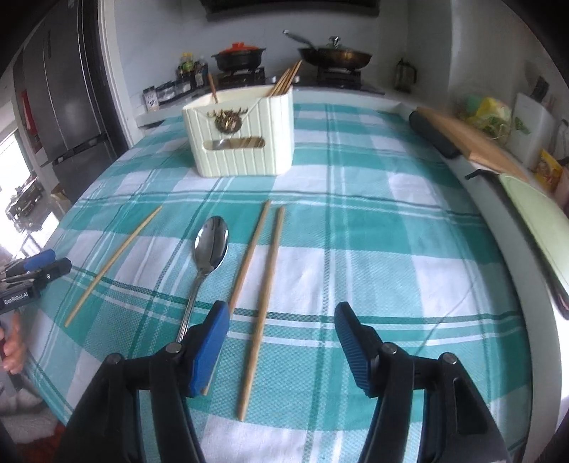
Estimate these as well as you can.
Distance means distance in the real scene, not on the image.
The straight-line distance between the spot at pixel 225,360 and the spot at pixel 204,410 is 48 mm.
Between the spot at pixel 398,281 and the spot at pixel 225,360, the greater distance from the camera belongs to the spot at pixel 398,281.
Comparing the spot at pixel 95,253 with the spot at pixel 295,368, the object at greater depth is the spot at pixel 95,253.
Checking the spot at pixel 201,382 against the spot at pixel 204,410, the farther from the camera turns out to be the spot at pixel 204,410.
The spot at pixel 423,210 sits 262 mm from the camera.
